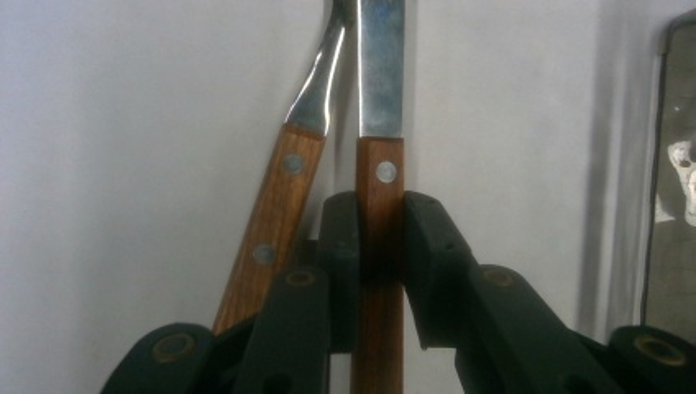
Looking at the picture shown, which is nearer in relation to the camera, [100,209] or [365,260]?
[365,260]

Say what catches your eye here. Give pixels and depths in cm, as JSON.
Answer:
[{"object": "wooden-handled knife", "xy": [380, 91], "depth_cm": 9.0}, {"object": "wooden-handled fork", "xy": [283, 189], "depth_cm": 10.2}]

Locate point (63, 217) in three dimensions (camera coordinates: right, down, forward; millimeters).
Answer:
(-86, 6, 108)

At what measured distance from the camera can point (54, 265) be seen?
10.8cm

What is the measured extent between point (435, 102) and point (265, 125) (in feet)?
0.185

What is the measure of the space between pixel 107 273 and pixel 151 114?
0.168 ft

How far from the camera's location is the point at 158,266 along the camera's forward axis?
0.366ft

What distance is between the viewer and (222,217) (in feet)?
0.370

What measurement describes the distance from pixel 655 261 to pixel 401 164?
106mm

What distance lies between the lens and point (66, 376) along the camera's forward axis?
11.1 cm

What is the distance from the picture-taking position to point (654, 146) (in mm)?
126

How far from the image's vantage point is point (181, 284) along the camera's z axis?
11.3 cm

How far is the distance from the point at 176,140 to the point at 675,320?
0.172 meters

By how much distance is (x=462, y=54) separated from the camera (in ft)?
0.389

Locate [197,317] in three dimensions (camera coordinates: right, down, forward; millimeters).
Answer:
(-48, 39, 114)

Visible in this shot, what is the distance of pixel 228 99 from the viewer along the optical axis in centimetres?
11.1

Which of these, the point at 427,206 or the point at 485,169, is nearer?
the point at 427,206
